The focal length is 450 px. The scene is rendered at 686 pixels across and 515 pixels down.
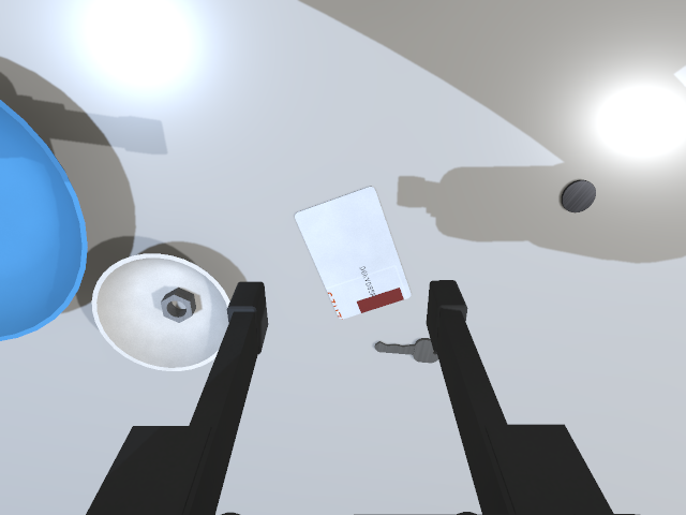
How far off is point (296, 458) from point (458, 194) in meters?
0.257

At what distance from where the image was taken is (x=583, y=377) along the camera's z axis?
1.162 ft

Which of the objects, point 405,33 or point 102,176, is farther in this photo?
point 102,176

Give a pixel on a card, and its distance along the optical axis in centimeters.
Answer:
[354, 252], 30.2 centimeters

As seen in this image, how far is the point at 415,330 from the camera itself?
331 millimetres

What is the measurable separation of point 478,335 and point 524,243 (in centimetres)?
7.7

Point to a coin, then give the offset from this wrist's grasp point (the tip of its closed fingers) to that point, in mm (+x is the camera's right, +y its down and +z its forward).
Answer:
(578,195), offset (147, -54, 142)

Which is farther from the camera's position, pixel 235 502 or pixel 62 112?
pixel 235 502

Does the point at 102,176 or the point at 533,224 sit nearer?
the point at 102,176

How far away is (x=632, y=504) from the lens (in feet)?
1.386

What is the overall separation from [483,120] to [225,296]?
0.626 ft

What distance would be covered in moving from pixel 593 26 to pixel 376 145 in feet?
0.434

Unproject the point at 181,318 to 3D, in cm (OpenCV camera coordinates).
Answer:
(-10.8, 4.1, 30.4)

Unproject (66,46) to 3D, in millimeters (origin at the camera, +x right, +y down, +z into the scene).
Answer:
(-149, -113, 245)

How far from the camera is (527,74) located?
0.257 metres

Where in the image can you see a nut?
(175,311)

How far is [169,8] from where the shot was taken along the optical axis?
0.782ft

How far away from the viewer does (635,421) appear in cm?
37.6

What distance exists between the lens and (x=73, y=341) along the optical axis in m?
0.328

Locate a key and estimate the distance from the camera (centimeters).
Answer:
[415, 350], 33.5 centimeters

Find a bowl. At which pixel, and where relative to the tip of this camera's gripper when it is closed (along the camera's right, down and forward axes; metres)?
(143, 317), offset (-0.140, 0.026, 0.169)

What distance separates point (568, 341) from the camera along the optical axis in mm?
339
